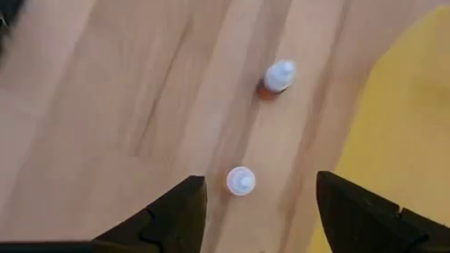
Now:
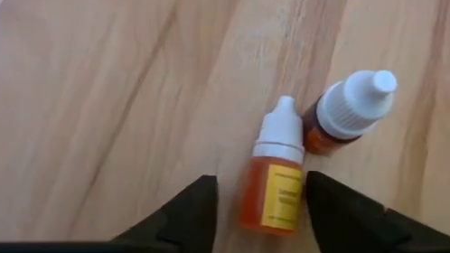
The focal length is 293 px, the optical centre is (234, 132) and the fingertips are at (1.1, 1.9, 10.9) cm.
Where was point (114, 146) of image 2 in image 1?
[161, 95]
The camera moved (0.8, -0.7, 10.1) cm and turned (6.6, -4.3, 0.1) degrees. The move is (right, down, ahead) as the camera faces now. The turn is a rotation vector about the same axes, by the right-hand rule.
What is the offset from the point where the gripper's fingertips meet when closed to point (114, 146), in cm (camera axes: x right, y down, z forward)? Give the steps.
Match in image 1: (161, 95)
Lens distortion: small
With the camera's turn undone = (161, 95) rotated by (-6.6, 4.3, -0.1) degrees = (184, 129)
Disparity in x = 184 - 114 = 70 px
Pixels from centre = 184 - 234 = -50 px
Depth = (focal length * move right - pixels from centre * move ahead) / disparity = (293 * 0.8 - (-50) * 10.1) / 70 = (234.4 - (-505)) / 70 = 739.4 / 70 = 10.6 cm
Right of the camera = (x - centre x) * depth / focal length = (114 - 234) * 10.6 / 293 = -4.3 cm
Down from the camera = (y - centre y) * depth / focal length = (146 - 132) * 10.6 / 293 = 0.5 cm
Offset = (right, down, depth) - fingertips = (-4.3, 0.5, 10.6) - (1.1, 1.9, 10.9) = (-5.4, -1.4, -0.3) cm
Between the fingers? no
